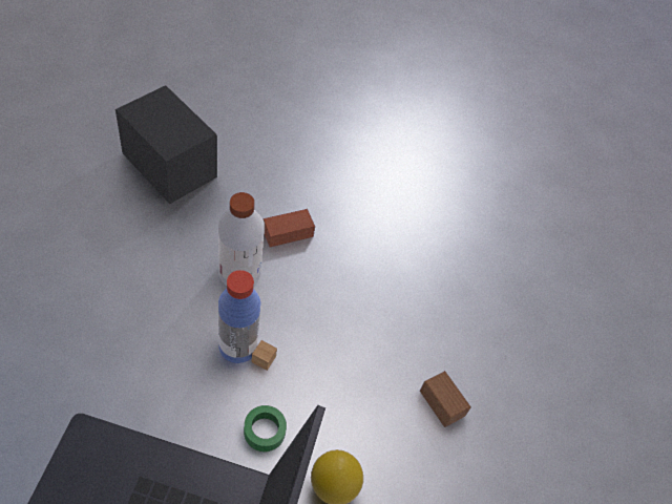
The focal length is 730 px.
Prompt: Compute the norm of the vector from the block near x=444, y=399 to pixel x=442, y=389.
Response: They're about 1.4cm apart.

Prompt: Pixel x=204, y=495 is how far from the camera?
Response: Approximately 79.8cm.

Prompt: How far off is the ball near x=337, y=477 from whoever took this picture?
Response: The ball near x=337, y=477 sits about 78.4cm away.

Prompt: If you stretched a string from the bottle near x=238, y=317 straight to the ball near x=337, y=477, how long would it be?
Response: Around 20.4cm.

